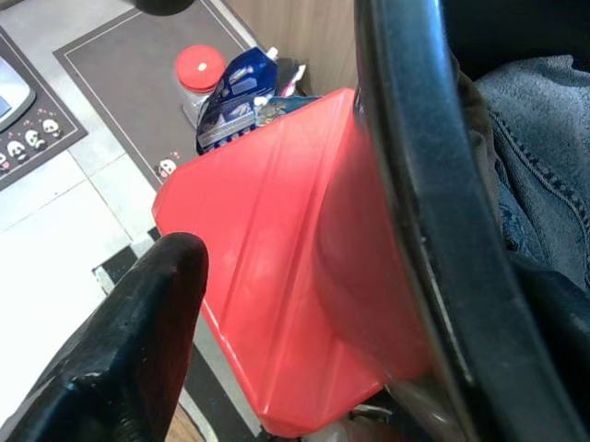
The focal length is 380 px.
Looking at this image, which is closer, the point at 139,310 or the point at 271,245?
the point at 139,310

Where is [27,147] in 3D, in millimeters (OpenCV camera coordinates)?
(-613, -165, 814)

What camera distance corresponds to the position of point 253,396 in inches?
12.34

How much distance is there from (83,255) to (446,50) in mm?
881

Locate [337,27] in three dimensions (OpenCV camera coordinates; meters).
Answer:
(0.067, -0.364, 0.691)

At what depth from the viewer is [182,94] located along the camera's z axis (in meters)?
0.854

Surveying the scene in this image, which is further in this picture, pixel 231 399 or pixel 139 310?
pixel 231 399

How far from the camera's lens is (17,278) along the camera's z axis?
0.764 m

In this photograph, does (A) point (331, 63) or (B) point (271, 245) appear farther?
(A) point (331, 63)

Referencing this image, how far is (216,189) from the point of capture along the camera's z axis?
350 mm

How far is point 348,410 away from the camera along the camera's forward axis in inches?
12.61

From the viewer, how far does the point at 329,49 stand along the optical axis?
2.509ft

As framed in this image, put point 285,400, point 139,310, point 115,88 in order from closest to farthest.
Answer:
1. point 139,310
2. point 285,400
3. point 115,88

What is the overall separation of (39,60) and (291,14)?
60.2cm

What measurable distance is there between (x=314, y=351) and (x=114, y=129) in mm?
751

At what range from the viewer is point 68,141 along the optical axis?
2.698ft

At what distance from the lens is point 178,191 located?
34.8 cm

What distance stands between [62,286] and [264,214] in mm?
643

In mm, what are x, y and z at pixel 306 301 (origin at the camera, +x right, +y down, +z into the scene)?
(4, 70, 326)

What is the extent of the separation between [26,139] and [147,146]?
26.7 centimetres

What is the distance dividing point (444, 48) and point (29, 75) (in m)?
1.067

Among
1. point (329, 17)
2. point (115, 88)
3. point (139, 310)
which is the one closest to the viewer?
point (139, 310)

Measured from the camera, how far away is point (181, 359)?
0.076m
